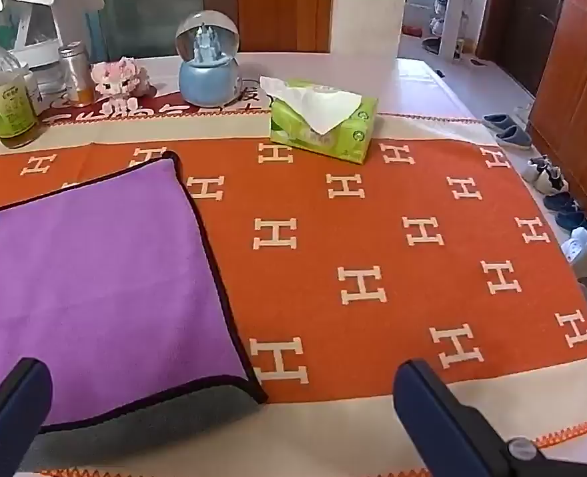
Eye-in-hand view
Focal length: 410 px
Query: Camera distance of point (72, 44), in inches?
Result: 22
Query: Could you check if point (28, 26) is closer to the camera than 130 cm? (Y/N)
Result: Y
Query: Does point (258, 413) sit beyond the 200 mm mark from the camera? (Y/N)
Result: Y
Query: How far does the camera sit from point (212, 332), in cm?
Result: 36
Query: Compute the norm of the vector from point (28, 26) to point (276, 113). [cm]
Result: 49
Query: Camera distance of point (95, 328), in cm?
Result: 34
